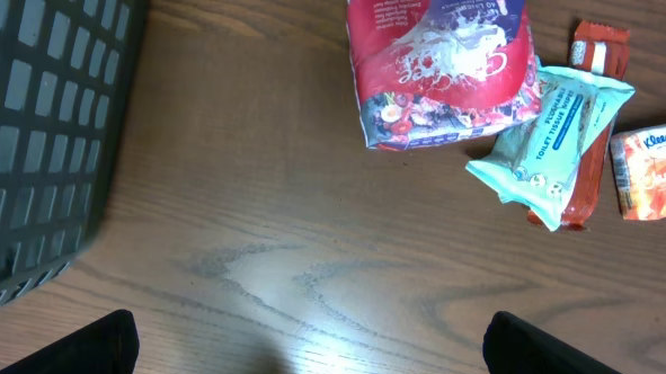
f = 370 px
What up/down adjustment of the end effector, in its own frame, centers it on the pink-red snack bag seen at column 444, row 58, in centimetres? Leave out the unit. Positive means up. Answer: 5.1
In the gripper's own coordinates, how far up or down is the orange-red packet seen at column 600, row 49 from its approach axis, in centimetres? Leave out the unit. Count up as positive. Answer: 5.5
What's the straight-line gap from fingertip to the mint-green packet seen at column 529, row 168, in centimetres? Leave out the unit. Answer: 25.9
left/right distance from the fingertips to the orange-red packet seen at column 600, row 49
In centimetres, please. Leave out the unit. Use signs: + is right. Answer: 24.0
Lateral offset direction of the pink-red snack bag seen at column 444, row 58 relative to the TCP: left or right? Answer: right
Teleop check — nudging the hand 10 cm forward, would it still be short of the orange-red packet seen at column 600, row 49? Yes or no? Answer: yes
